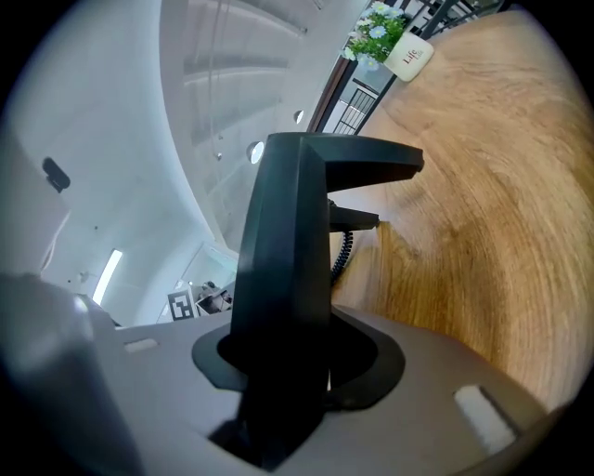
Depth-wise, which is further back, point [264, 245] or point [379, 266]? point [379, 266]
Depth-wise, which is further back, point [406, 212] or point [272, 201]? point [406, 212]
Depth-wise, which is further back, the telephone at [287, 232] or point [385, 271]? point [385, 271]
